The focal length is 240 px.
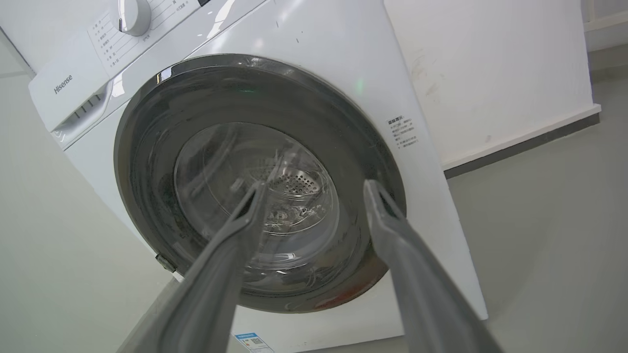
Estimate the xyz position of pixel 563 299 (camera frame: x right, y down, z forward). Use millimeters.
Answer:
(507, 255, 457)

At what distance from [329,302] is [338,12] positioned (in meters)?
0.486

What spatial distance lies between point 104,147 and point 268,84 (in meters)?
0.347

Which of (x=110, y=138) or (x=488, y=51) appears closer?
(x=110, y=138)

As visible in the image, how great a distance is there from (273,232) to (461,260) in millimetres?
363

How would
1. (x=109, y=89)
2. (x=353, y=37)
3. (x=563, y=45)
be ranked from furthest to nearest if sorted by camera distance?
(x=563, y=45) > (x=109, y=89) > (x=353, y=37)

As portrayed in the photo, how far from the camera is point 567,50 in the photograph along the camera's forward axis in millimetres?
670

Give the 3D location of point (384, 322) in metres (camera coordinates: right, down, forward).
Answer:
(0.166, 0.344, 0.551)

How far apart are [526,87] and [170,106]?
3.199ft

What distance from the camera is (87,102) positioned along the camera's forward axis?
415 mm

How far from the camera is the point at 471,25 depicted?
69.9 centimetres

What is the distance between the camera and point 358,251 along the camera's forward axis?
0.398 meters

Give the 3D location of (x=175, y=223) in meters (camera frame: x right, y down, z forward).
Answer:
(-0.267, 0.097, 0.467)

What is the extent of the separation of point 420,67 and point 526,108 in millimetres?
371

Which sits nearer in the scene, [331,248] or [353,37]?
[353,37]

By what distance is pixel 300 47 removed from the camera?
314 mm

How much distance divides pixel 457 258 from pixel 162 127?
0.539 metres

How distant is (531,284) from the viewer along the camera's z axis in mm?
513

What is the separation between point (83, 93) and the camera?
0.411m

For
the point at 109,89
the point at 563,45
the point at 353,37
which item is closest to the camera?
the point at 353,37

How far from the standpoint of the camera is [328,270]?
1.472ft

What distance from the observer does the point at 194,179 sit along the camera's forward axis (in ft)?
1.491

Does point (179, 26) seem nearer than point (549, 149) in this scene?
Yes
